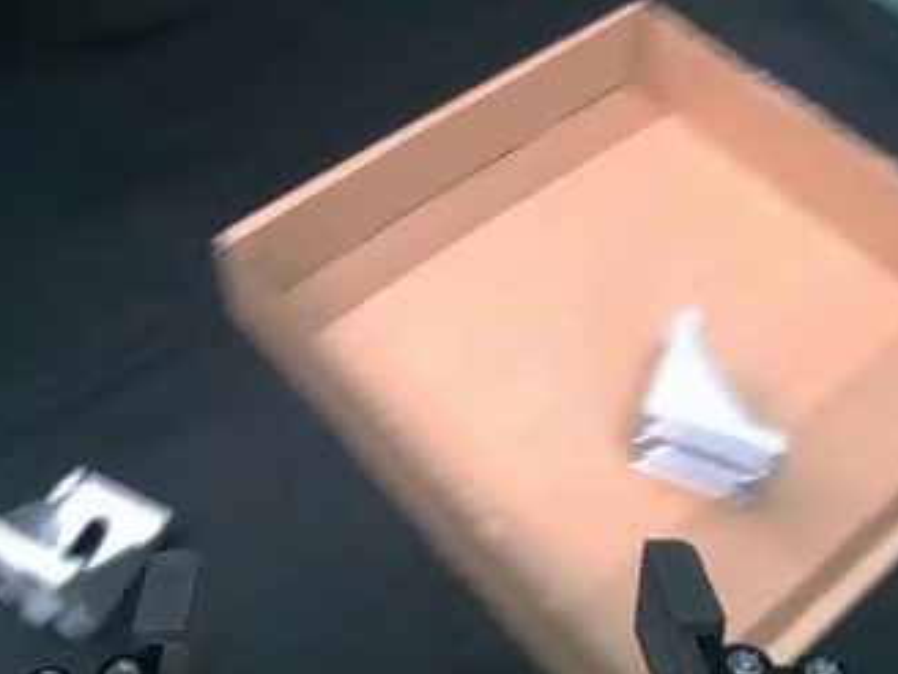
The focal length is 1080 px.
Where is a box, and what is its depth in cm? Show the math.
Location: (466, 291)
Opposite edges: (470, 95), (894, 563)
Apparent size = √((894 - 470)² + (563 - 95)²) = 632 px
Real size ≈ 20.3 cm
Depth = focal length × real size / apparent size = 1080 × 20.3 / 632 = 34.7 cm
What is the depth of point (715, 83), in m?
0.416
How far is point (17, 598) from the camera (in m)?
0.304
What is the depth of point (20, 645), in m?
0.303
